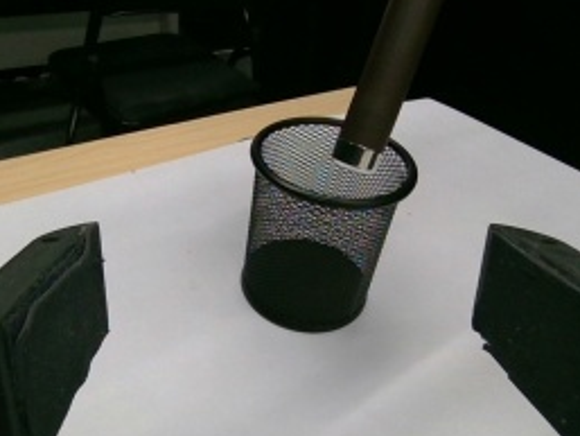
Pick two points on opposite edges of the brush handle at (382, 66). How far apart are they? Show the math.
Actual size ≈ 1.8 cm
Edges: (365, 60), (412, 77)
Size in pixels = √((412 − 365)² + (77 − 60)²) = 50 px
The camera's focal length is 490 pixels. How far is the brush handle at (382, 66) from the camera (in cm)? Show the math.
Depth = focal length × actual size ÷ size in pixels = 490 × 1.8 ÷ 50 = 17.6 cm
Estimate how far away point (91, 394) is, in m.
0.251
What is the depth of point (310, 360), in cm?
28.2
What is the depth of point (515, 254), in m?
0.090
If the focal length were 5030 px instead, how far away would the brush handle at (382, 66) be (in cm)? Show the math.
Depth = focal length × actual size ÷ size in pixels = 5030 × 1.8 ÷ 50 = 181.1 cm
